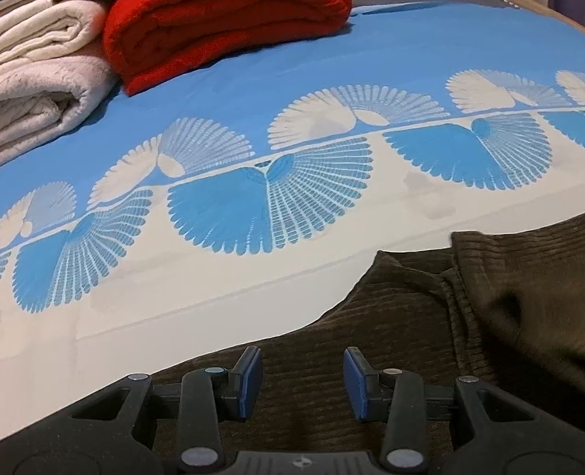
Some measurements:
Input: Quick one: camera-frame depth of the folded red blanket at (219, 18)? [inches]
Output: around 25.6 in
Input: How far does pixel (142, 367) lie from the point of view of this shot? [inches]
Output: around 11.9 in
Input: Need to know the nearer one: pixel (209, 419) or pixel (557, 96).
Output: pixel (209, 419)
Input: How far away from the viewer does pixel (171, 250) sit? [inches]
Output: around 15.4 in
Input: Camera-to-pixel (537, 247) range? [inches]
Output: around 9.8 in
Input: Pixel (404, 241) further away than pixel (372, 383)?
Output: yes
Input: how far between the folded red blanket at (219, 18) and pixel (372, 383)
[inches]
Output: around 31.0 in
